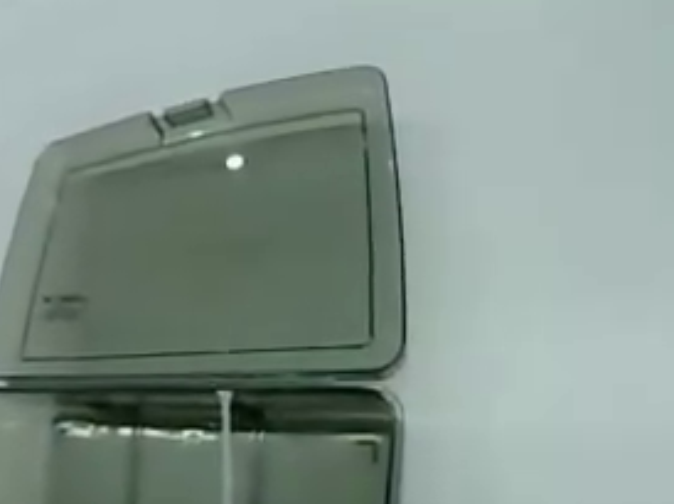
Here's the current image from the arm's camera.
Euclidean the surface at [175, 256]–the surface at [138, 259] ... 16 millimeters
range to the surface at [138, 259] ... 188 millimeters
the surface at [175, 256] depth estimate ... 185 millimeters
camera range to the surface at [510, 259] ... 183 millimeters
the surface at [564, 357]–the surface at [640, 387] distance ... 31 millimeters
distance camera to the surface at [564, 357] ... 165 millimeters
